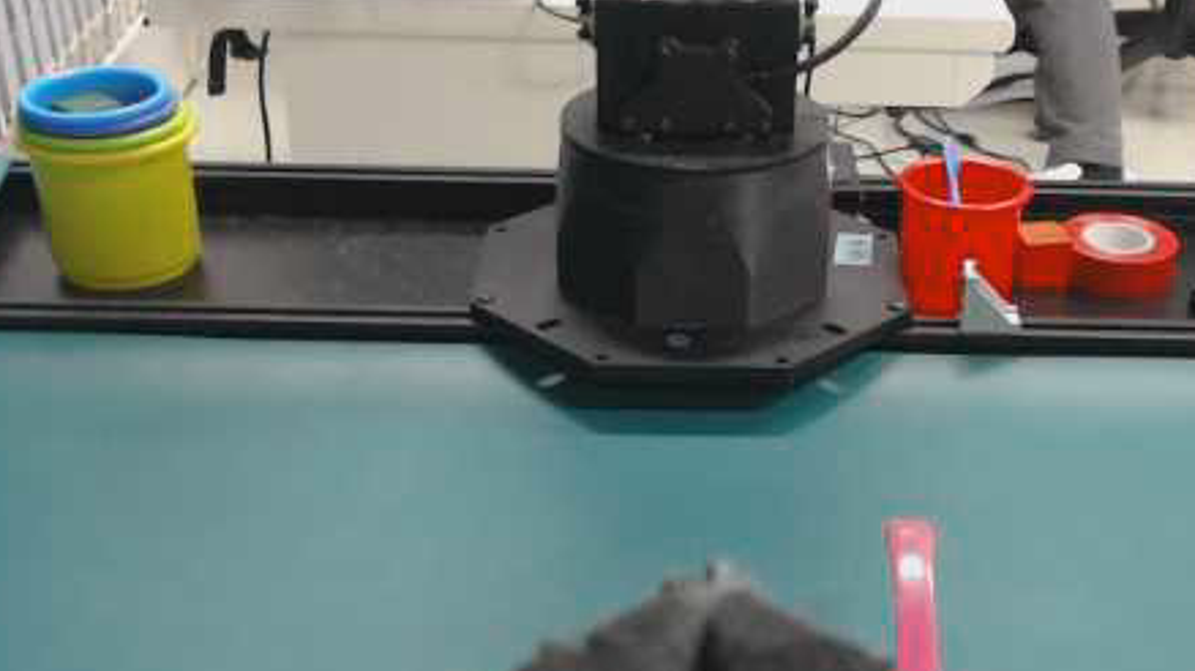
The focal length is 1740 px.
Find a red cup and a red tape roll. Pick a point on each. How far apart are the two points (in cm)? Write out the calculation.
Red cup: pixel (975, 227), depth ≈ 78.1 cm
Red tape roll: pixel (1122, 255), depth ≈ 80.9 cm
Offset in the image plane ≈ 7.4 cm
Depth offset = 80.9 − 78.1 = 2.8 cm
Straight-line distance = √(offset in the image plane² + depth offset²) = √(7.4² + 2.8²) = 7.9 cm
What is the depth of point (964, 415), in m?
0.72
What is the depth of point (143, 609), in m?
0.59
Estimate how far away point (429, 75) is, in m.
1.45
